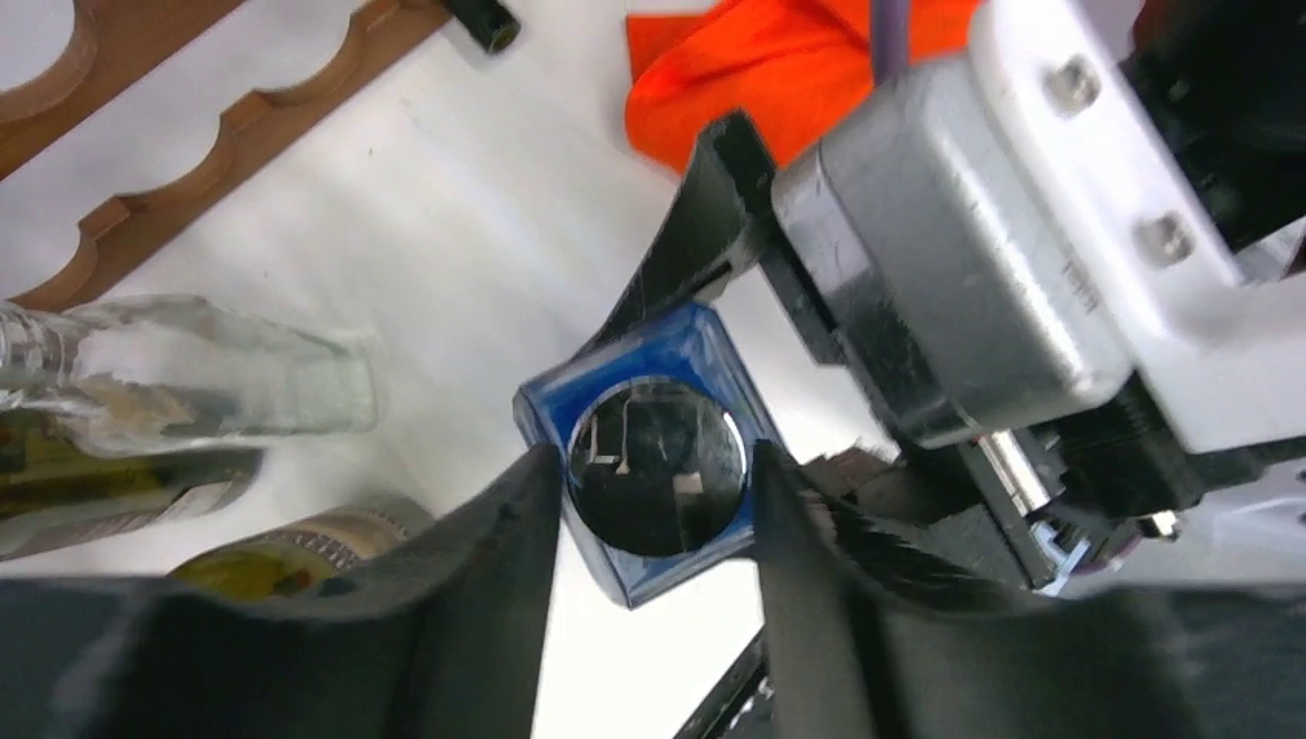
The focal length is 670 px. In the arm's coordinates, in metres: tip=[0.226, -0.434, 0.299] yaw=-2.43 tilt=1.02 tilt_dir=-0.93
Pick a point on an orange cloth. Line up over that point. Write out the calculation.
Orange cloth: at (769, 57)
Going straight down, the gripper lands at: (655, 454)
Gap right in the image ≈ 0.090 m
Gap up in the image ≈ 0.233 m
Image right, in the arm's axes = (cos(yaw), sin(yaw)) = (cos(-2.43), sin(-2.43)) = (-0.757, -0.653)
Image up, in the arm's axes = (-sin(yaw), cos(yaw)) = (0.653, -0.757)
Move = gap right × image right + gap up × image up = 0.090 × (-0.757, -0.653) + 0.233 × (0.653, -0.757) = (0.084, -0.235) m
New position = tip + move = (0.226, -0.434) + (0.084, -0.235) = (0.310, -0.669) m
Length of the move = √(0.084² + (-0.235)²) = 0.250 m
Already lined up (within 0.02 m)? 0.250 ≥ 0.02, so no
